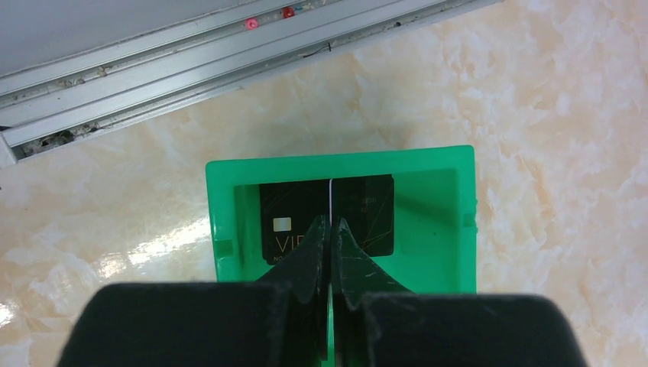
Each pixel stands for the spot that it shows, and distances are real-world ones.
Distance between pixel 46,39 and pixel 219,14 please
Roughly 10.4 centimeters.

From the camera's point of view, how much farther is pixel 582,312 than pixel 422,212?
Roughly 8.7 centimeters.

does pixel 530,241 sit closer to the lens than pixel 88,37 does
No

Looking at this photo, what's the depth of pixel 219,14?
Looks like 23.0 centimeters.

